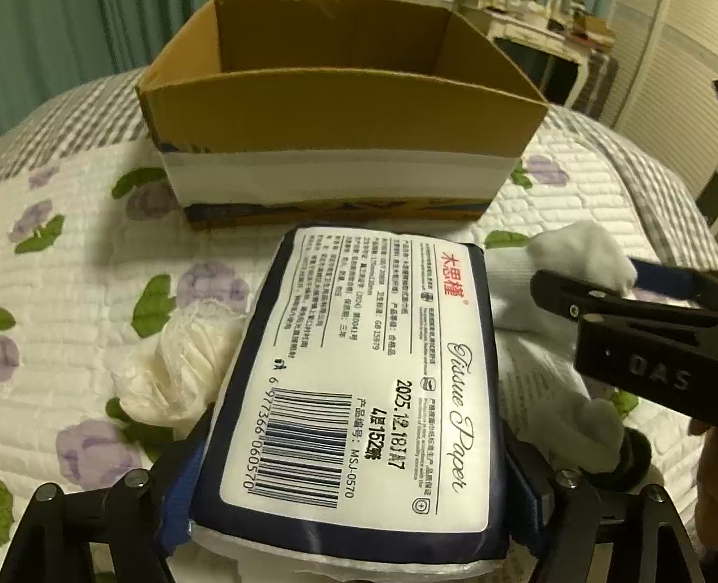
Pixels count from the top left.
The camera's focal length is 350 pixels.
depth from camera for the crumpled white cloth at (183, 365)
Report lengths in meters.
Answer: It's 0.111 m away.
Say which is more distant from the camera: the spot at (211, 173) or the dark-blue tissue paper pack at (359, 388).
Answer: The spot at (211, 173) lies farther out.
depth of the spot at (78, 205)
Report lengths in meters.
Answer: Maybe 0.198 m.
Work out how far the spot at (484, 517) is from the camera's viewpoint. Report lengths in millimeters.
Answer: Looks like 66 mm.
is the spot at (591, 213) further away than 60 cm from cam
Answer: No.
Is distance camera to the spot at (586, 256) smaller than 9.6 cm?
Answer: No.
